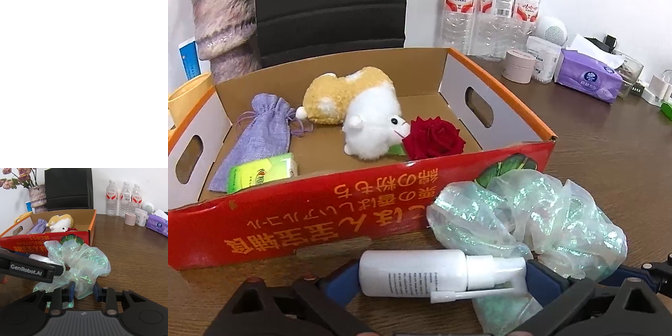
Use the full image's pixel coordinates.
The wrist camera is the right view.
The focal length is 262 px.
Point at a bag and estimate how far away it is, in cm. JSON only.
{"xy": [534, 216], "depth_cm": 14.6}
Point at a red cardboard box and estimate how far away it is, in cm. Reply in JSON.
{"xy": [343, 222], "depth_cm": 15.5}
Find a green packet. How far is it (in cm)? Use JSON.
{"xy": [260, 174], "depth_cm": 17.7}
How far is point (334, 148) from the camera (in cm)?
24.6
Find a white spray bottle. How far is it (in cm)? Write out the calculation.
Pixel: (426, 275)
Opposite edges: (442, 249), (442, 302)
Size in the image = 302 - 249 = 53 px
Actual size: about 2.8 cm
Distance = focal length * actual size / size in the image = 262 * 2.8 / 53 = 13.8 cm
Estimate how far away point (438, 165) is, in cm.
14.3
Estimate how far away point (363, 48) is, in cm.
35.6
